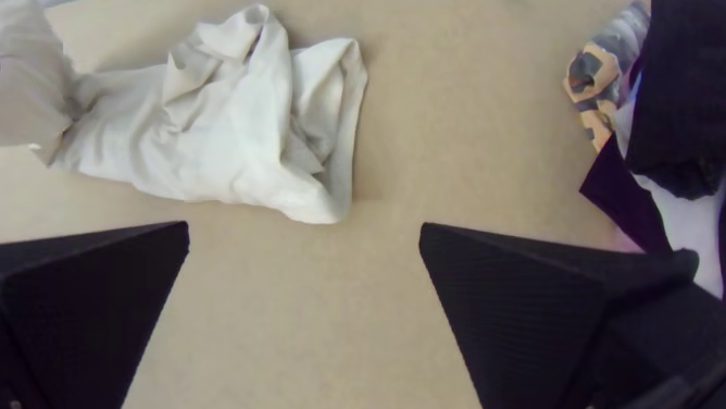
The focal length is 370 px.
point (479, 239) depth estimate: 8.4cm
the shirt located at (220, 121) depth estimate: 32.2cm
point (520, 205) depth estimate: 30.7cm
point (377, 275) depth estimate: 31.9cm
point (223, 163) depth estimate: 31.0cm
point (527, 331) depth estimate: 6.7cm
